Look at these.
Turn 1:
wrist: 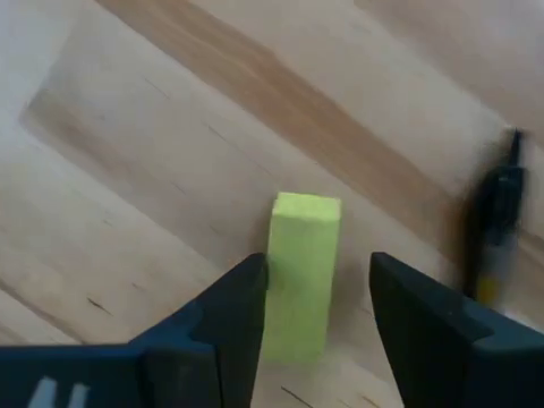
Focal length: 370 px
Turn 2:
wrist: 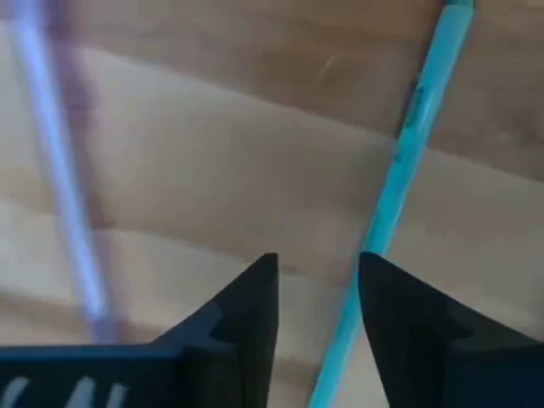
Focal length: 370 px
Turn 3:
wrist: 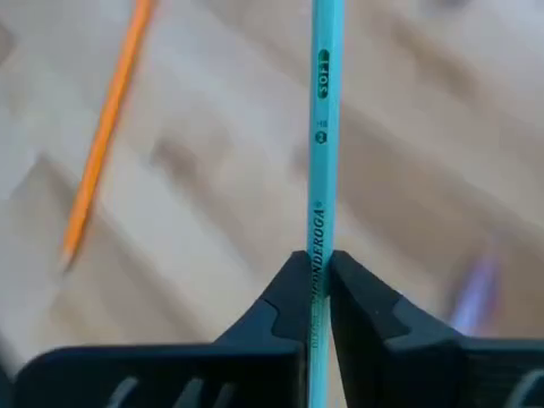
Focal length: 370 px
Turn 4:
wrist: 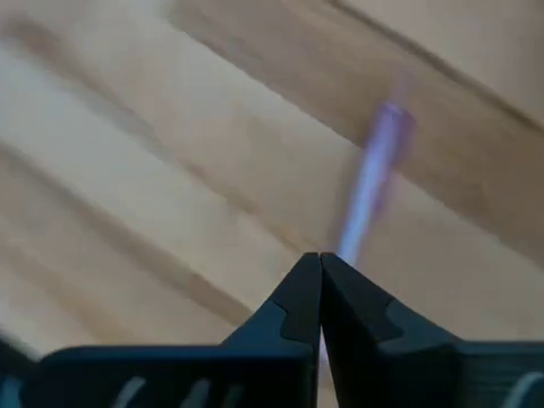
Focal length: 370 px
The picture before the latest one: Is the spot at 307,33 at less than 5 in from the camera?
No
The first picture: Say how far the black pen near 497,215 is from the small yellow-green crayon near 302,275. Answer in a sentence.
The vector from the black pen near 497,215 to the small yellow-green crayon near 302,275 has a length of 2 in.
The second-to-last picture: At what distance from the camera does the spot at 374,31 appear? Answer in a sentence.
Relative to the camera, the spot at 374,31 sits at a depth of 7 in.
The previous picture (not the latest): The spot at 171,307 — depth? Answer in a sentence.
The picture puts the spot at 171,307 at a depth of 7 in.
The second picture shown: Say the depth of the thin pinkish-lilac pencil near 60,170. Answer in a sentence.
The camera's distance to the thin pinkish-lilac pencil near 60,170 comes out to 5 in.
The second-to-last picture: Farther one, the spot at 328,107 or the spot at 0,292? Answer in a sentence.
Of the spot at 328,107 and the spot at 0,292, the camera is farther from the spot at 0,292.
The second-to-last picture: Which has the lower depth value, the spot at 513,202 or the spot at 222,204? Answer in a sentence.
In the depth comparison of the spot at 513,202 and the spot at 222,204, the closer one is the spot at 513,202.
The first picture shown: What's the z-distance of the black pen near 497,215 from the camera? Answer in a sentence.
The camera sees the black pen near 497,215 at a depth of 4 in.
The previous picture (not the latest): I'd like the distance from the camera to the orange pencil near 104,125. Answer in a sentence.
Measured from the camera, the orange pencil near 104,125 is 8 in away.
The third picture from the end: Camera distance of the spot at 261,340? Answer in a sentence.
The distance between the lens and the spot at 261,340 is 3 in.
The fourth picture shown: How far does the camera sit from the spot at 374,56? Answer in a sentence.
The distance from the camera to the spot at 374,56 is 6 in.
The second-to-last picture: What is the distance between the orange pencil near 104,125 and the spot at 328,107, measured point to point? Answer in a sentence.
A straight line from the orange pencil near 104,125 to the spot at 328,107 would be 7 in long.
